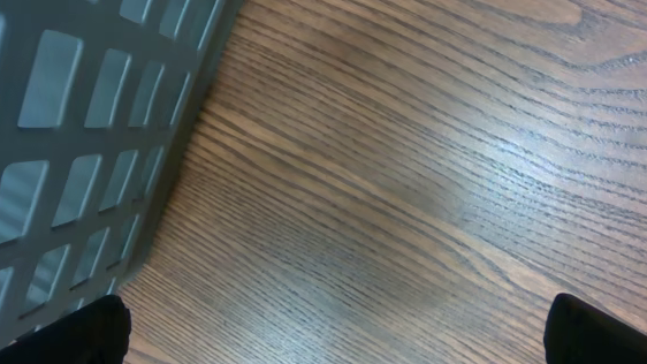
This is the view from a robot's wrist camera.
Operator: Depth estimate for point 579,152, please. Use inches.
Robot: 7.4in
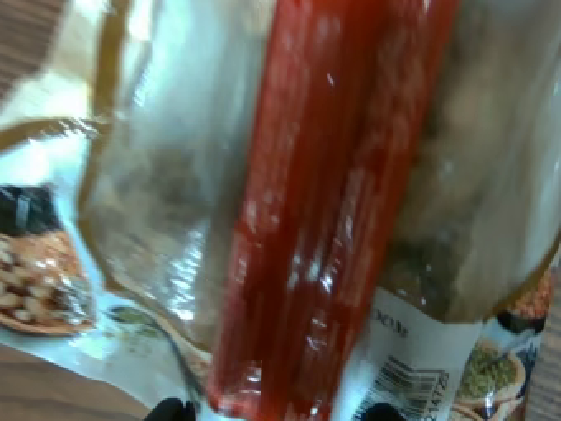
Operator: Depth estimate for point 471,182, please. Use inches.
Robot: 3.7in
